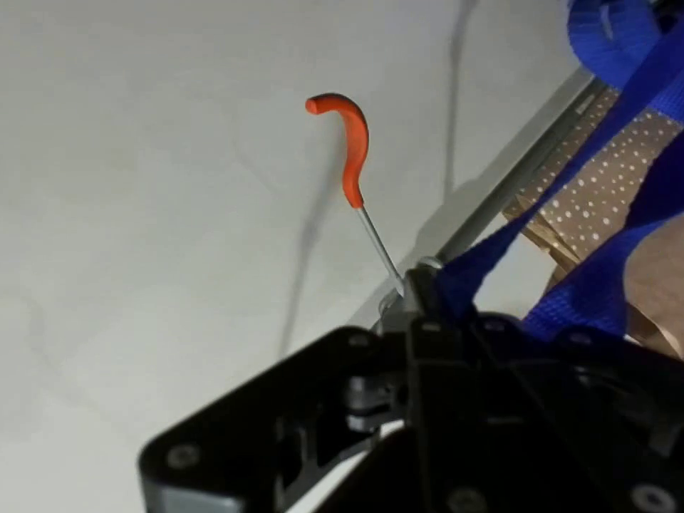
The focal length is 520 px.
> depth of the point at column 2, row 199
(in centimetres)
~69.2 centimetres
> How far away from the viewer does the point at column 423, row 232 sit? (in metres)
~0.868 metres
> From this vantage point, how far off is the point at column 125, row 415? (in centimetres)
~68.0 centimetres
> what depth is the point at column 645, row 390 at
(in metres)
~0.106 metres
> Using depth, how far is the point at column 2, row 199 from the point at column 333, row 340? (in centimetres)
~73.2 centimetres
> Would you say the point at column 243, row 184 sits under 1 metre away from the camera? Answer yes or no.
Yes
